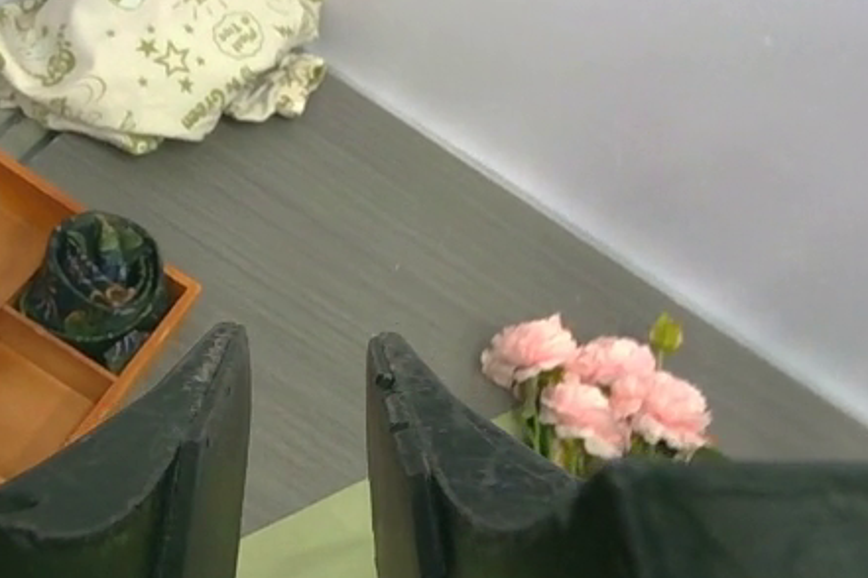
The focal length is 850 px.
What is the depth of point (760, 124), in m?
0.67
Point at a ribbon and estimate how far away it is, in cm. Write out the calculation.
Position in the image: (99, 295)
Endpoints: (65, 339), (140, 226)
Size in the image = sqrt((140 - 65)^2 + (339 - 226)^2) = 136 px
Actual size ≈ 8.4 cm
Depth = focal length * actual size / size in the image = 850 * 8.4 / 136 = 52.5 cm
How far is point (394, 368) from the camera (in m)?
0.12
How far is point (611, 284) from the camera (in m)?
0.77
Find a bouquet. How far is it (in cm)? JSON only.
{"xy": [609, 407], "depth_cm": 60.9}
